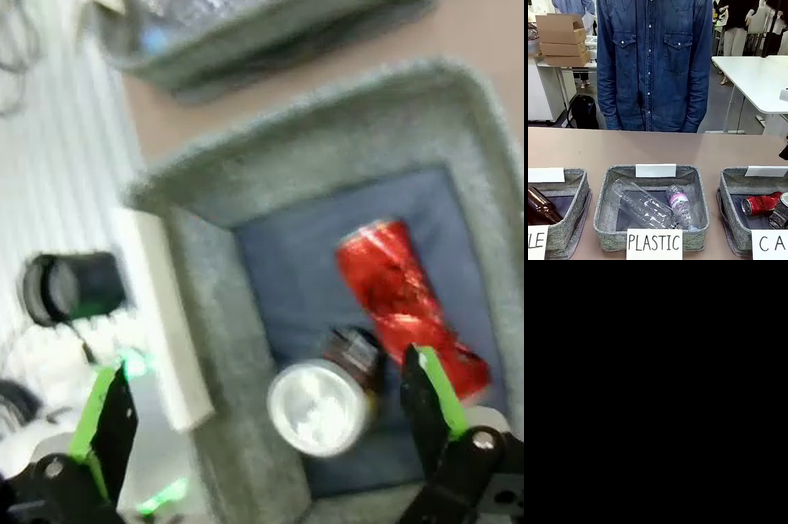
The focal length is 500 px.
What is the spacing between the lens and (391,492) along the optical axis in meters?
0.337

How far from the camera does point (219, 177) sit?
0.334 meters

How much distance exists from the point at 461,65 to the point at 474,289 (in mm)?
156

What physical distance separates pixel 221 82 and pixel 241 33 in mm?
73

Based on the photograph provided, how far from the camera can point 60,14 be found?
0.585m

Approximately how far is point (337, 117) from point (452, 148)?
0.082 meters

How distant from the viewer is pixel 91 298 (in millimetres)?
533

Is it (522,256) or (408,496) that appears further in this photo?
(408,496)

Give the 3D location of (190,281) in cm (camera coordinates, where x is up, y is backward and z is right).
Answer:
(-1.3, -34.3, -4.9)

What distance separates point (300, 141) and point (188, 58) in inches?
3.52

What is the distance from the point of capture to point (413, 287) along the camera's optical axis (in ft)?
0.949

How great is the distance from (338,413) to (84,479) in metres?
0.186

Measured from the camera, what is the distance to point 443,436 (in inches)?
4.08

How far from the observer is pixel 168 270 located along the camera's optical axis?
0.311 metres

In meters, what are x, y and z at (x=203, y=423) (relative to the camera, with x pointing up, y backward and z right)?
(-0.102, -0.305, -0.037)

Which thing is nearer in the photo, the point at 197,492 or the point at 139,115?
the point at 139,115

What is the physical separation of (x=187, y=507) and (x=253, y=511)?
26.8 cm

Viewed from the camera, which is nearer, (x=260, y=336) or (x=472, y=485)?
(x=472, y=485)

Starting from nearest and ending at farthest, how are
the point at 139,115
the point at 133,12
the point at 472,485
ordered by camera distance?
the point at 472,485
the point at 133,12
the point at 139,115

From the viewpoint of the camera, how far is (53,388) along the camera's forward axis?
62.7 centimetres

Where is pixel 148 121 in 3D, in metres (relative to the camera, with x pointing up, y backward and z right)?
(0.116, -0.398, -0.093)

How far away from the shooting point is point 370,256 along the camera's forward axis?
0.959 ft

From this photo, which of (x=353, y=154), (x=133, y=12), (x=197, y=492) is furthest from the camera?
(x=197, y=492)
